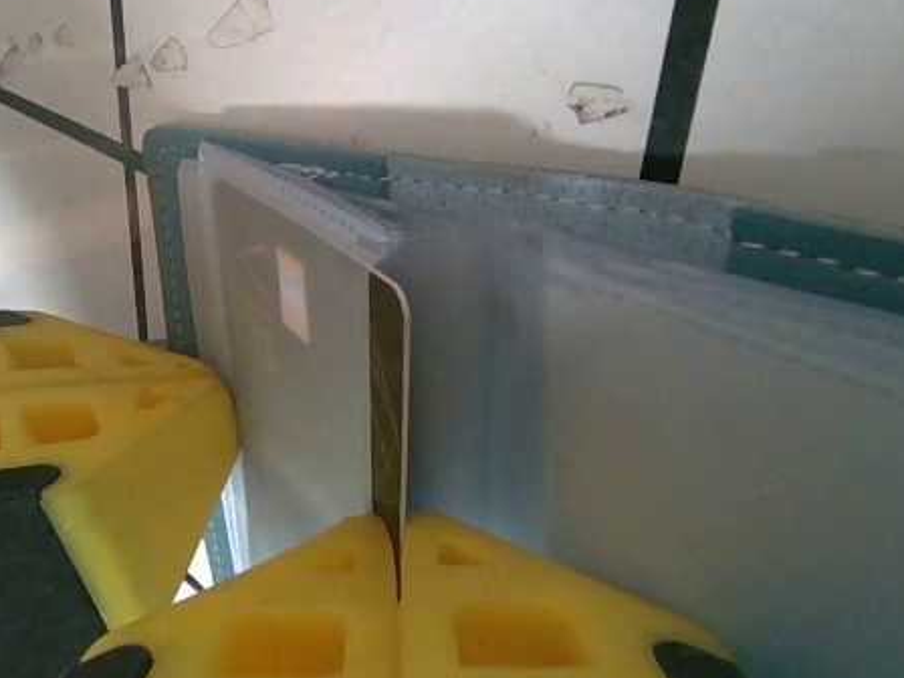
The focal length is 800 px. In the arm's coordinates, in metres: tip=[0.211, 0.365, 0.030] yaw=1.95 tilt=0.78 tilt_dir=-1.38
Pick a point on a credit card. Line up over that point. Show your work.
Credit card: at (384, 380)
Spot straight below the gripper: (496, 491)
Error right in the image: about -0.001 m
Error up in the image: about 0.023 m
Image right, in the arm's axes = (cos(yaw), sin(yaw)) = (cos(1.95), sin(1.95)) = (-0.370, 0.929)
Image up, in the arm's axes = (-sin(yaw), cos(yaw)) = (-0.929, -0.370)
Move = error right * image right + error up * image up = -0.001 * (-0.370, 0.929) + 0.023 * (-0.929, -0.370) = (-0.021, -0.009) m
New position = tip + move = (0.211, 0.365) + (-0.021, -0.009) = (0.190, 0.356) m
Distance to move = sqrt((-0.021)^2 + (-0.009)^2) = 0.023 m
Lined up to begin with (within 0.02 m)? 0.023 >= 0.02, so no
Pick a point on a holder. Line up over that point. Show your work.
Holder: at (866, 269)
Spot straight below the gripper: (496, 491)
Error right in the image: about 0.039 m
Error up in the image: about 0.041 m
Image right, in the arm's axes = (cos(yaw), sin(yaw)) = (cos(1.95), sin(1.95)) = (-0.370, 0.929)
Image up, in the arm's axes = (-sin(yaw), cos(yaw)) = (-0.929, -0.370)
Move = error right * image right + error up * image up = 0.039 * (-0.370, 0.929) + 0.041 * (-0.929, -0.370) = (-0.053, 0.021) m
New position = tip + move = (0.211, 0.365) + (-0.053, 0.021) = (0.158, 0.386) m
Distance to move = sqrt((-0.053)^2 + 0.021^2) = 0.057 m
Lined up to begin with (within 0.02 m)? 0.057 >= 0.02, so no
